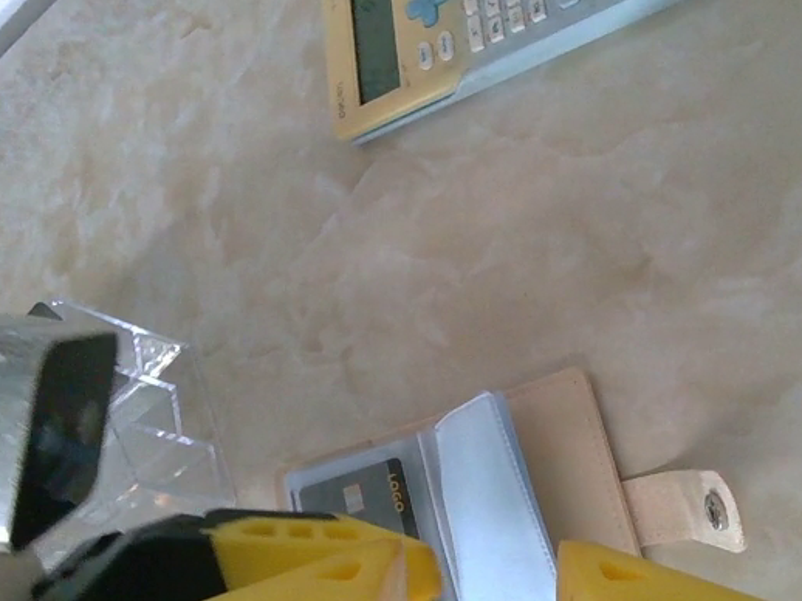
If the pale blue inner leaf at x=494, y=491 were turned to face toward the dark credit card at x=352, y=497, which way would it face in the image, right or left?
left
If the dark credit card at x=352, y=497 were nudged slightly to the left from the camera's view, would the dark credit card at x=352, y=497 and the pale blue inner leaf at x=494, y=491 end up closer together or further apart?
further apart
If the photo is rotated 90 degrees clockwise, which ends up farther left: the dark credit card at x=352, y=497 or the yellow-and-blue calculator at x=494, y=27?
the dark credit card
